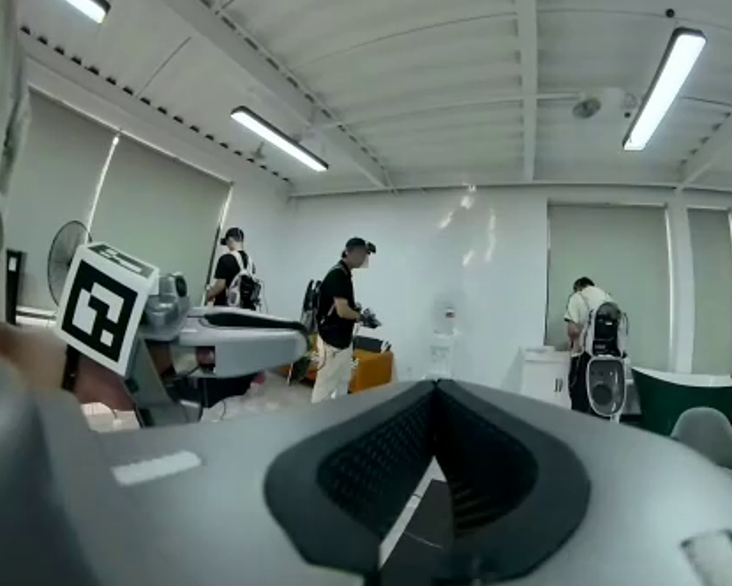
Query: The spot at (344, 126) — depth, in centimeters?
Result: About 243.8 cm.
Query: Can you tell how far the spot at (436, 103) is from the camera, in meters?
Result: 1.754 m, roughly.
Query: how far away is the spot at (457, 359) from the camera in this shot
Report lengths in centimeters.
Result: About 292.1 cm from the camera.
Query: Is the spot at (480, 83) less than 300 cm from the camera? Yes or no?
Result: yes
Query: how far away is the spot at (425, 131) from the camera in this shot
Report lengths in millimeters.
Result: It's roughly 2254 mm from the lens.
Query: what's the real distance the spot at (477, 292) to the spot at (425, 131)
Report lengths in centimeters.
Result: Around 184.3 cm, point to point.
